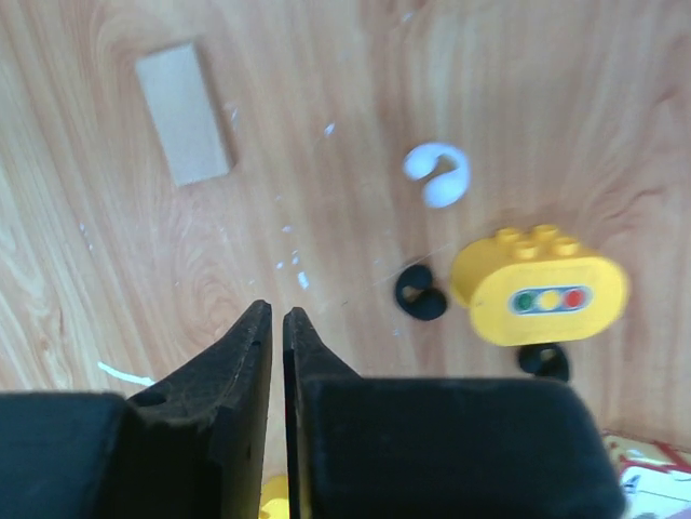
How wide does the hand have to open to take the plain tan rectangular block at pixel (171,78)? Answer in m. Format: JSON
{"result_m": 0.024}
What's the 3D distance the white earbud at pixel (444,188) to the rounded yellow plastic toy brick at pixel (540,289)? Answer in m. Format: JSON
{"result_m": 0.055}
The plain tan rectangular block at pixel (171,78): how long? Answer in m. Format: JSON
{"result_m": 0.050}
